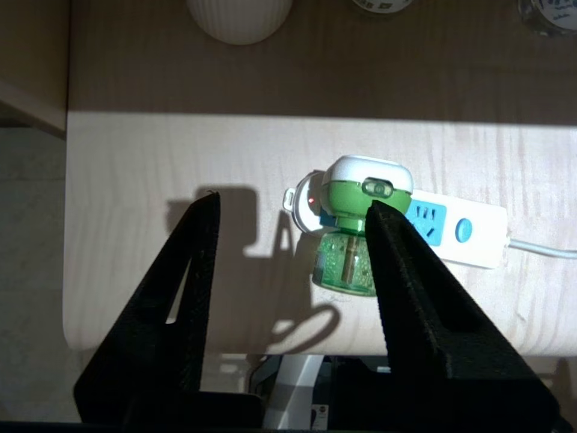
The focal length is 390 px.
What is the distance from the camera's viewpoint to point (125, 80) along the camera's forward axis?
32.5 cm

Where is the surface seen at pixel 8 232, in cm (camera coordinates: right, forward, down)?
(-79.4, 104.4, 4.5)

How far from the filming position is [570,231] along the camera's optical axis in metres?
0.36

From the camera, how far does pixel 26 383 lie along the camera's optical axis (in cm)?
108.7

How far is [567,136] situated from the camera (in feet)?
1.19

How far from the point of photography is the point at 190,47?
331mm

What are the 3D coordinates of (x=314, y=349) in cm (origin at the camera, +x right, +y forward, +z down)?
(2.2, 34.2, 11.7)

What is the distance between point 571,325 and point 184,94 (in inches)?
15.59

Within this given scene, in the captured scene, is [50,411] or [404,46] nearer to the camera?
[404,46]

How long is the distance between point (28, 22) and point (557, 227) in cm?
46.1

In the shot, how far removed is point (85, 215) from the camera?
1.046 ft

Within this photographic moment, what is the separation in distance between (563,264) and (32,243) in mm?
1193

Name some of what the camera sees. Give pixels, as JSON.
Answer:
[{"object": "cord", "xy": [555, 251]}]

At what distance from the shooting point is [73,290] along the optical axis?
0.32 metres

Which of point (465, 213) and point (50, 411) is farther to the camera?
point (50, 411)

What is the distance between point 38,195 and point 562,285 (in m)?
1.17

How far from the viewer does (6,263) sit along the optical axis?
105.2 cm
